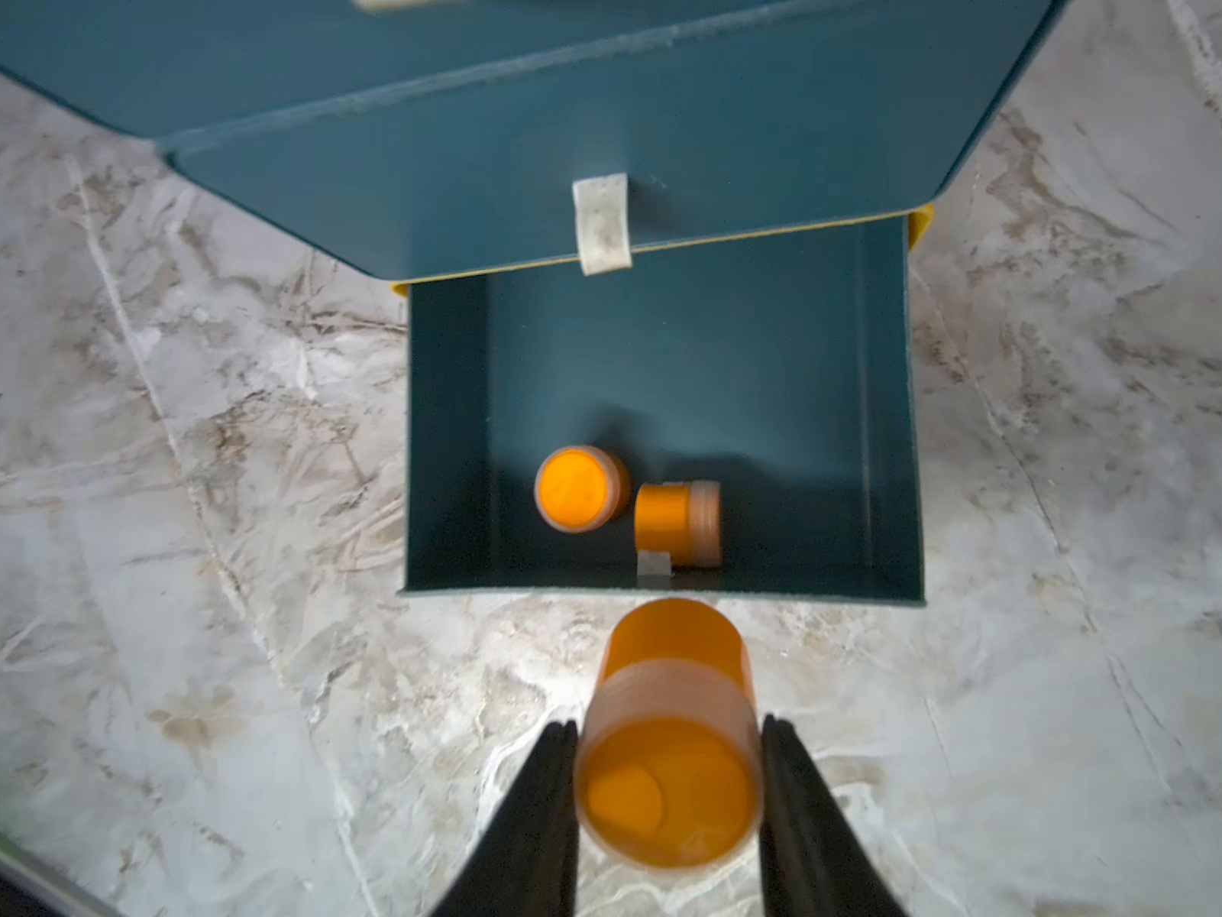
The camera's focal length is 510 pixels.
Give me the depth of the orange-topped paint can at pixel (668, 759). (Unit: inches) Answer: approximately 3.0 inches
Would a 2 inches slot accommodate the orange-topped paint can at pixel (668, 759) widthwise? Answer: yep
